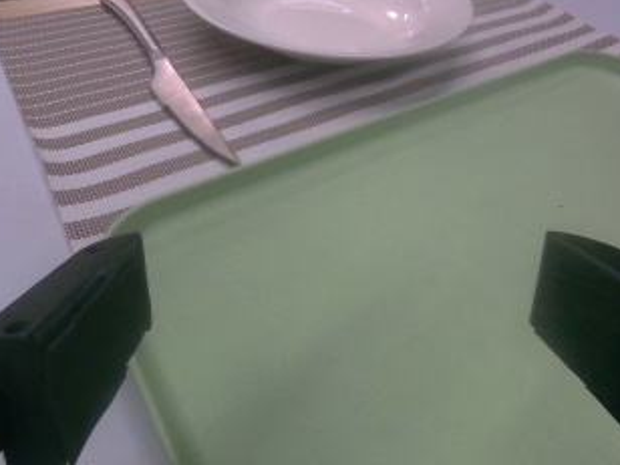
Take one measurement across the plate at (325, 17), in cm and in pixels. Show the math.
Real size ≈ 17.1 cm
Edge pixels: (210, 22), (470, 22)
Size in the image = 470 - 210 = 260 px
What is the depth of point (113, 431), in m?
0.144
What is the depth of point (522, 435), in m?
0.150
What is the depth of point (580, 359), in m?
0.078
